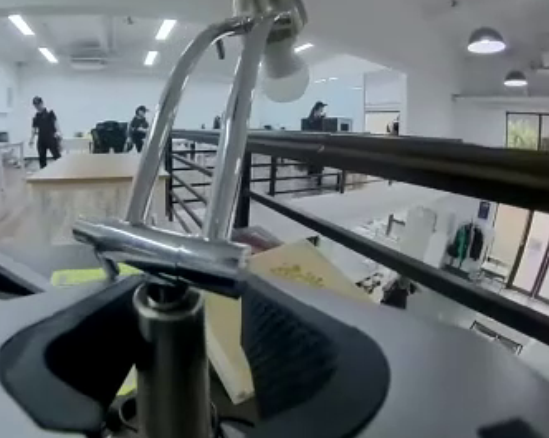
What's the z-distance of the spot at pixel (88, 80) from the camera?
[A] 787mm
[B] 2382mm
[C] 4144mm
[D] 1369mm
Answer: [C]
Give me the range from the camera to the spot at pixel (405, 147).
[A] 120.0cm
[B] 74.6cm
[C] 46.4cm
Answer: [C]
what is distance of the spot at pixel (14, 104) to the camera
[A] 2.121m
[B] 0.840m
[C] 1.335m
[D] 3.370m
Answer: [D]
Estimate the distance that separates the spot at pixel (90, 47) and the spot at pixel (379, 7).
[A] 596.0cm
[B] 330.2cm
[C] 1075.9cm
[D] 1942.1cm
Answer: [A]
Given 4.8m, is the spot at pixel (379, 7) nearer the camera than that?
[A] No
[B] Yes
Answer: [B]
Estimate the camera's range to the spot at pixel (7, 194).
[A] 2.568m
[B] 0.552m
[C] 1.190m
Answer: [A]
